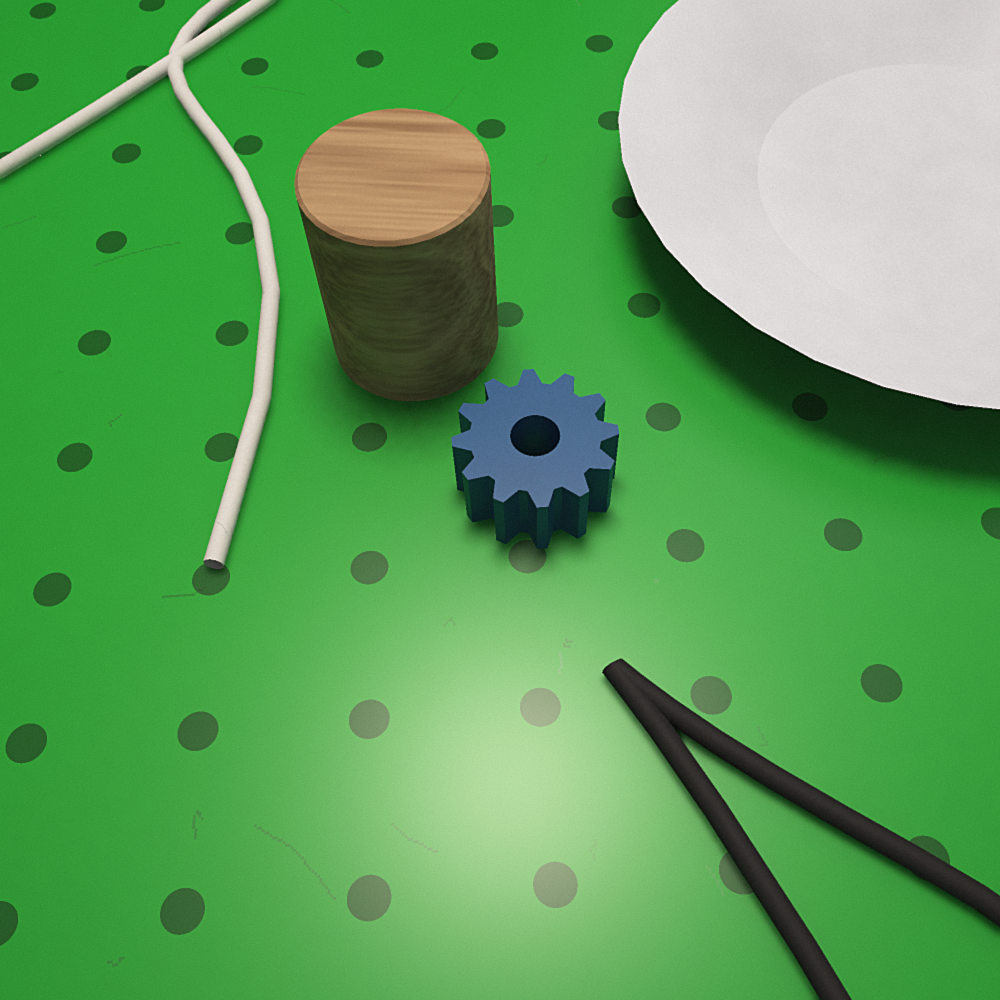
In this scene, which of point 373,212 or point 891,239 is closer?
point 373,212

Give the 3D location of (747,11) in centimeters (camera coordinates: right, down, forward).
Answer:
(6.7, -13.3, 29.6)

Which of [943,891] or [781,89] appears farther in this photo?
[781,89]

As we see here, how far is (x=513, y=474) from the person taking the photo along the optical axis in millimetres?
220

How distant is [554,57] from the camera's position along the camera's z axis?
1.030 ft

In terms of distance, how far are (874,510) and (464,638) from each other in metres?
0.092

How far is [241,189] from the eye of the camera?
284 millimetres

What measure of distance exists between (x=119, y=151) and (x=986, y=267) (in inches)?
8.98

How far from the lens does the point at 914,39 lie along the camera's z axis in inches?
11.89

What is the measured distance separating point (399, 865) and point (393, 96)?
21.1 centimetres

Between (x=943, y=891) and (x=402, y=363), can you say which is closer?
(x=943, y=891)

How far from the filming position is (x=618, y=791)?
0.667 ft

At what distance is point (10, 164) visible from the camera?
0.293 m

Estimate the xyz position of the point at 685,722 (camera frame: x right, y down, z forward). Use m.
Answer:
(0.035, 0.042, 0.205)

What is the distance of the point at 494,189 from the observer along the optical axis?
0.287 meters

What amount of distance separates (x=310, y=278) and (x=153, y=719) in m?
0.117

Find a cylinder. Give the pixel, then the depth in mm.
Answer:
[403,250], 209 mm

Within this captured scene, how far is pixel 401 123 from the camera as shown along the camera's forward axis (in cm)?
22.5
